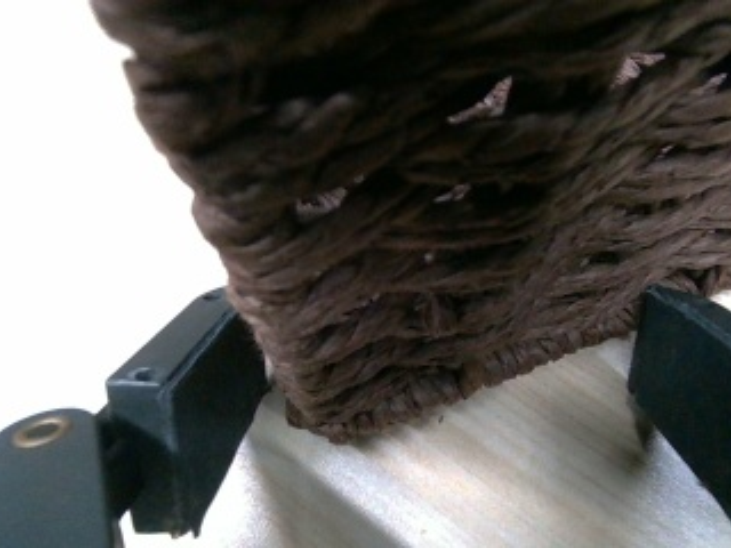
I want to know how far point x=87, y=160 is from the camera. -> 13.8 cm
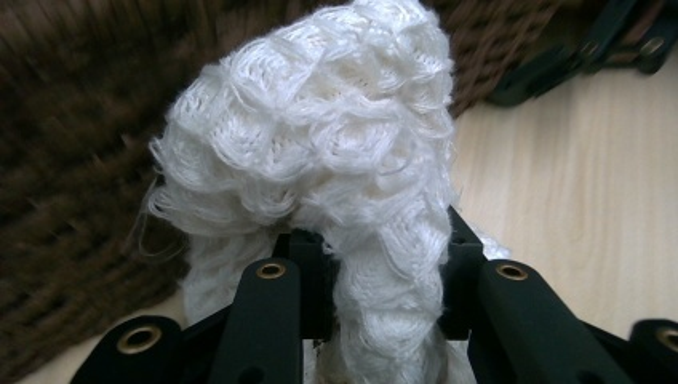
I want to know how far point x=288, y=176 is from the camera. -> 6.8 cm
